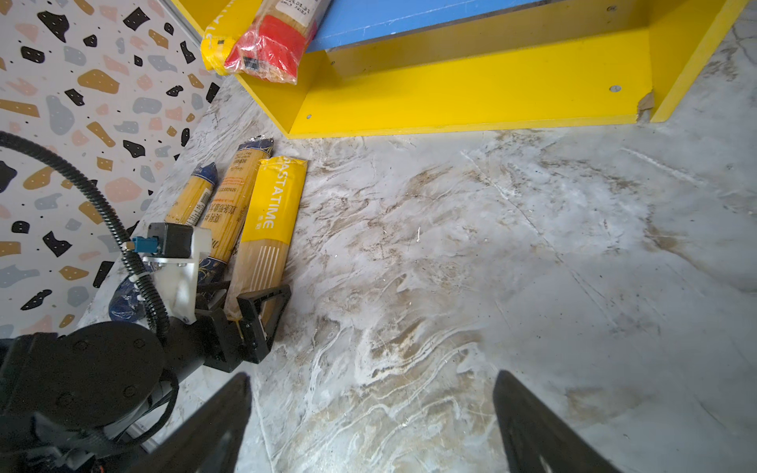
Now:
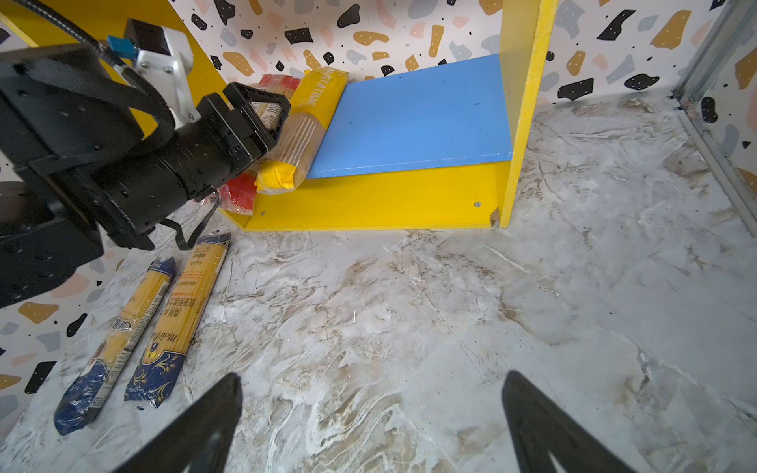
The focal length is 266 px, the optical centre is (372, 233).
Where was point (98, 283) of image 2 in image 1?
[150, 192]
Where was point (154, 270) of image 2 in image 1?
[196, 175]
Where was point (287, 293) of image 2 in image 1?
[335, 205]
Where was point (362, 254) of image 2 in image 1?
[430, 161]
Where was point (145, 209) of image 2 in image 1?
moved
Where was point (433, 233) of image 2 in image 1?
[536, 133]
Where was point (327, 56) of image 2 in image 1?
out of view
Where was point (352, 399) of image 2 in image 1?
[414, 330]
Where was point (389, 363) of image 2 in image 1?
[465, 293]
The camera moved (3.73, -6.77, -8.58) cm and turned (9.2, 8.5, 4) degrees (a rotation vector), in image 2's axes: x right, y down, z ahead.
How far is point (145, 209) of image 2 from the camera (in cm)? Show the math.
Same point in image 1: it moved, so can't triangulate
Depth ≈ 21.6 cm
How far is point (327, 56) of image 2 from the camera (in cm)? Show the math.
Same point in image 1: out of view, so can't triangulate
Depth ≈ 54.0 cm
